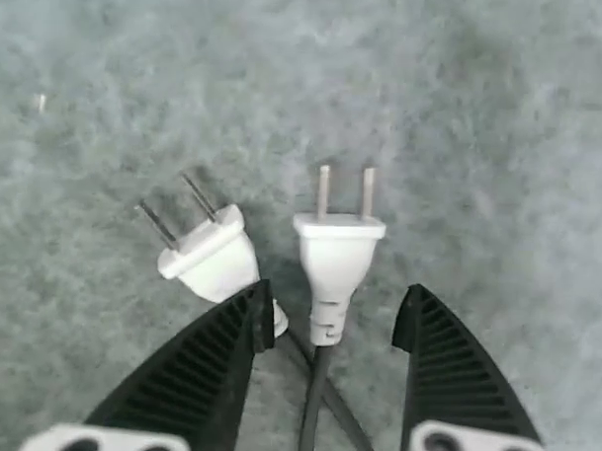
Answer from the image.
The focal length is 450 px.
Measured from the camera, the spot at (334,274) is 136 mm away.
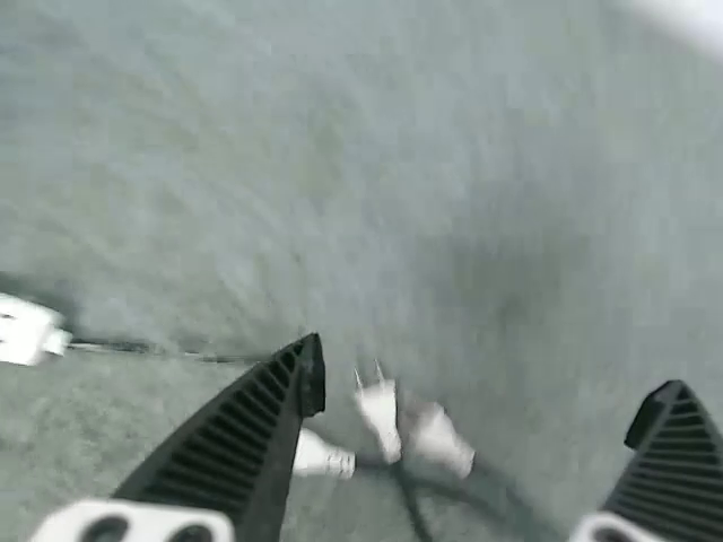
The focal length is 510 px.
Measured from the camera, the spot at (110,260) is 274 mm away.
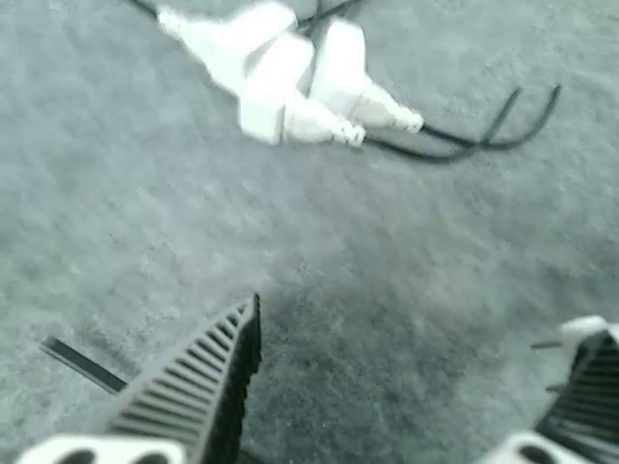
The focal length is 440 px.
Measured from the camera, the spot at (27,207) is 143 mm away.
